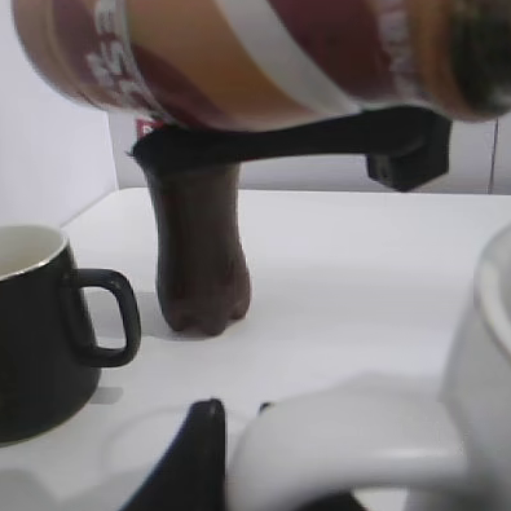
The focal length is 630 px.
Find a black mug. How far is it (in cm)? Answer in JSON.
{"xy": [10, 357], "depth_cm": 30.9}
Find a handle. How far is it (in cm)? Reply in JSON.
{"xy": [86, 278], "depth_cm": 33.2}
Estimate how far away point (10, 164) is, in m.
0.53
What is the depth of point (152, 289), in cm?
47.7
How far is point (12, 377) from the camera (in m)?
0.31
